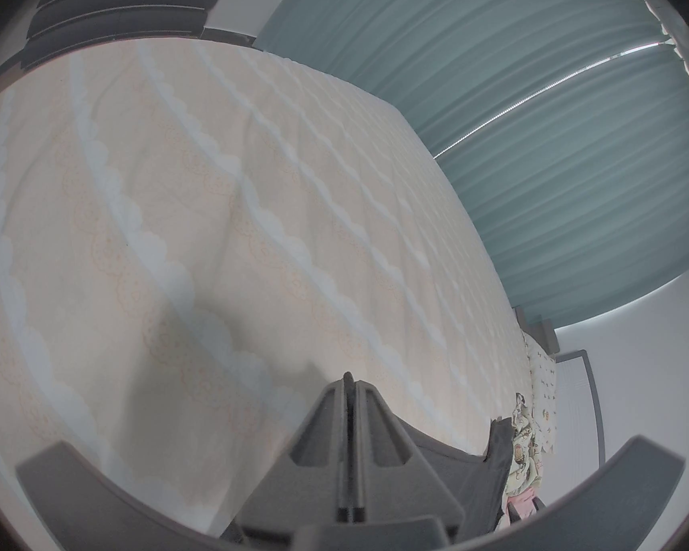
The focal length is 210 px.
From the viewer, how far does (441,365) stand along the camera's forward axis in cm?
22.8

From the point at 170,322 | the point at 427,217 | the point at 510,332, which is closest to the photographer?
the point at 170,322

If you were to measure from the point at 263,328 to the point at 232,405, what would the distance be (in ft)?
0.147

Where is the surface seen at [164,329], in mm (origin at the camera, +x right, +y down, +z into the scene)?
(-84, 25, 76)

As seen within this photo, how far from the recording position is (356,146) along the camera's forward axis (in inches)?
11.63

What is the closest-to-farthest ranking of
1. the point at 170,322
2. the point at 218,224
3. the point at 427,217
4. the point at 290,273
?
the point at 170,322 < the point at 218,224 < the point at 290,273 < the point at 427,217

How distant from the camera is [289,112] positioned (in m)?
0.212

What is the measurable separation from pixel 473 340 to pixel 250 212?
408 millimetres

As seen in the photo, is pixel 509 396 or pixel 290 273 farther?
pixel 509 396

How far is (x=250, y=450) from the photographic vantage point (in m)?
0.080

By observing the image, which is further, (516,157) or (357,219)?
(516,157)

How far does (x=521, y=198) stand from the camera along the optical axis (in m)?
1.032

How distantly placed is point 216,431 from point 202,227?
109 millimetres

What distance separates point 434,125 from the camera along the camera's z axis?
1081mm

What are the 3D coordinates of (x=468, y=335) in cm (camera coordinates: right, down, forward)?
(22.3, 10.8, 32.9)

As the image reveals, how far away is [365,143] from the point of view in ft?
1.075

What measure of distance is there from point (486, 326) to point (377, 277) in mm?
417

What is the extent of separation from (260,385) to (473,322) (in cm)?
41.0

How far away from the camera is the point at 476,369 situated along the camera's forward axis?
0.309 meters

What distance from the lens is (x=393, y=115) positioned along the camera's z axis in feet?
2.235

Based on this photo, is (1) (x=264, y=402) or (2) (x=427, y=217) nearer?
(1) (x=264, y=402)

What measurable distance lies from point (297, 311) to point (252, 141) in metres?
0.153

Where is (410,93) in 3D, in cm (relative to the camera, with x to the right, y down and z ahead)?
(41.7, -117.3, 103.0)
